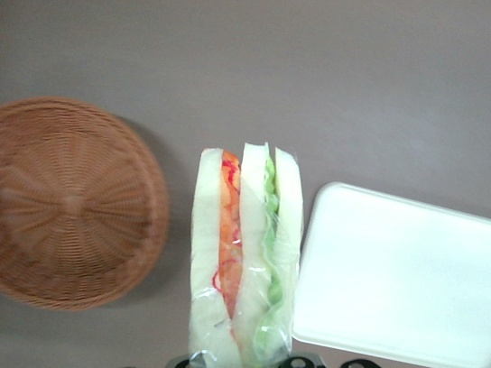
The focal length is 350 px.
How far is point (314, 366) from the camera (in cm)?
11.6
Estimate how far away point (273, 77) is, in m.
0.523
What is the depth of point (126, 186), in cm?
51.9
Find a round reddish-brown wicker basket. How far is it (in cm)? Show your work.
Position in the image: (85, 197)
Edges: (84, 103), (84, 308)
Size in the image = 308 − 103 = 205 px
Real size ≈ 28.7 cm
Depth = focal length × real size ÷ size in the image = 350 × 28.7 ÷ 205 = 49.0 cm
